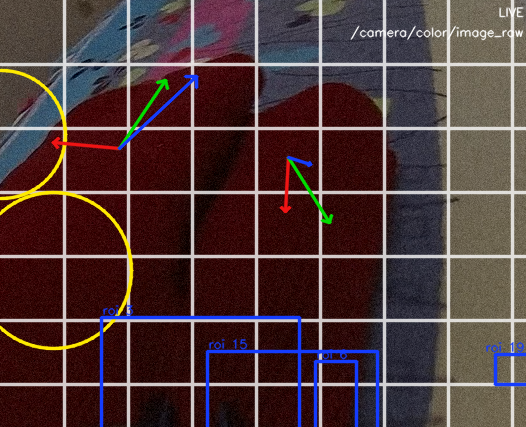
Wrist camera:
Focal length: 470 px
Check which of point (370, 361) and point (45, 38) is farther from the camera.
point (45, 38)

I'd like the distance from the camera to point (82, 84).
0.623 metres

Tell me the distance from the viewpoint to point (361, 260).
0.197 metres

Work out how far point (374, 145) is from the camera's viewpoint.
0.228 metres

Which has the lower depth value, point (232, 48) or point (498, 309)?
point (498, 309)

